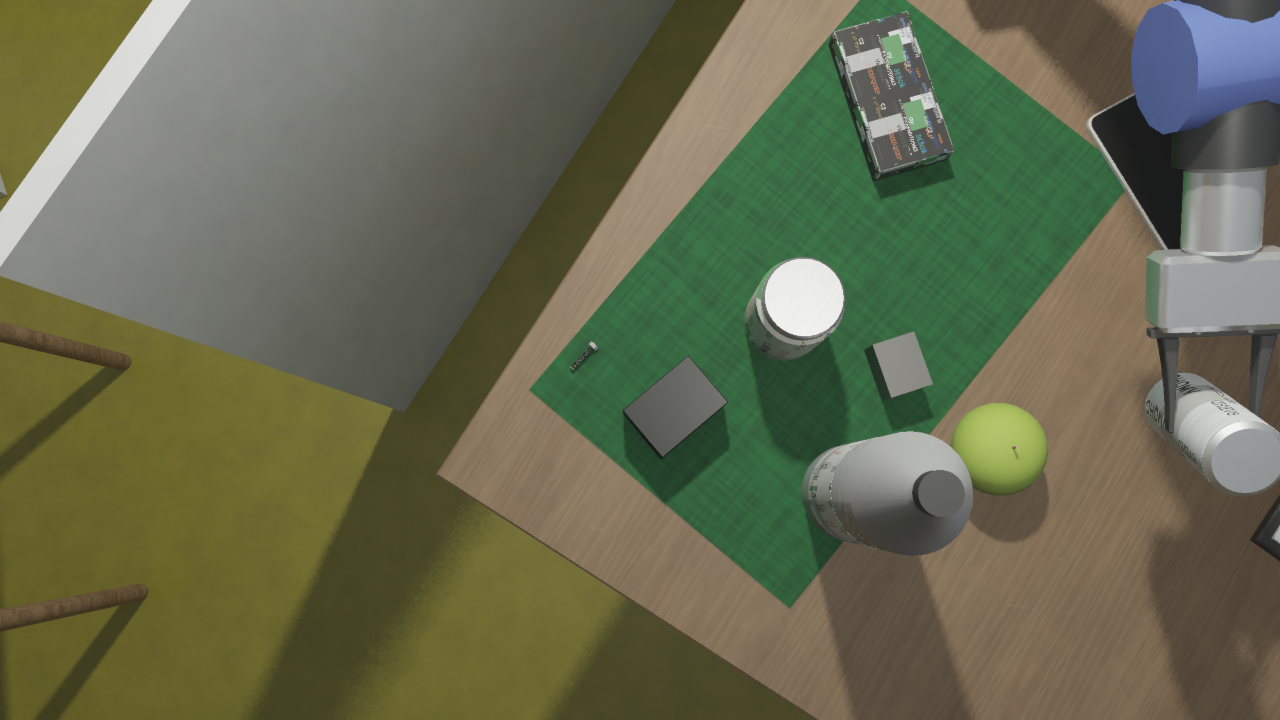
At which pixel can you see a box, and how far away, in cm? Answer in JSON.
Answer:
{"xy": [890, 96], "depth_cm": 102.5}

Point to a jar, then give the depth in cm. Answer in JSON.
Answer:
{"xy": [794, 308], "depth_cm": 90.0}

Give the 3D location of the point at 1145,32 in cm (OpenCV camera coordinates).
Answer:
(34.2, -22.1, 74.3)

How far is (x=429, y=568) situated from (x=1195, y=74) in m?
1.401

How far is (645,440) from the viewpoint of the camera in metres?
1.010

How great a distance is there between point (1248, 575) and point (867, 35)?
60.9 centimetres

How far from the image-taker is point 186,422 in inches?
71.68

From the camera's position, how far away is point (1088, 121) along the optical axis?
1051mm

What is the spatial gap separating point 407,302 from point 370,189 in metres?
0.364

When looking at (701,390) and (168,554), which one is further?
(168,554)

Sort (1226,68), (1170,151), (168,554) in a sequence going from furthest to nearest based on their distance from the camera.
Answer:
(168,554) → (1170,151) → (1226,68)

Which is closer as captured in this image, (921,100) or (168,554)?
(921,100)

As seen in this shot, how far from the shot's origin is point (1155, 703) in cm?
99.2

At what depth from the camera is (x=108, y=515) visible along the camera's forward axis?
1.802 m

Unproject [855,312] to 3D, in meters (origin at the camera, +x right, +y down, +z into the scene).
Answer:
(0.203, -0.045, 1.033)

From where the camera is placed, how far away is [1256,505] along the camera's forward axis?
3.324 feet

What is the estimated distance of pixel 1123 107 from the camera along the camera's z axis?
1.050 meters

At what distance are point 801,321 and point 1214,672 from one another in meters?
0.509

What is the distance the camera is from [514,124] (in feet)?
4.790
